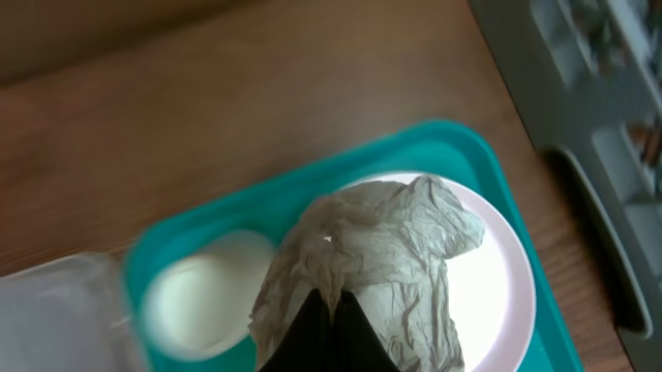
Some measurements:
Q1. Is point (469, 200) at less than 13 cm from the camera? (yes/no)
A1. No.

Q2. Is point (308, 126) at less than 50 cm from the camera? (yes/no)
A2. Yes.

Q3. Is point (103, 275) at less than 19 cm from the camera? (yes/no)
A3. No.

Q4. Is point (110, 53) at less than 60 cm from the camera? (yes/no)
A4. Yes.

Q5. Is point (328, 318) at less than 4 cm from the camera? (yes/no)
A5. No.

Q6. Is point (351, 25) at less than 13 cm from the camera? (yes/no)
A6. No.

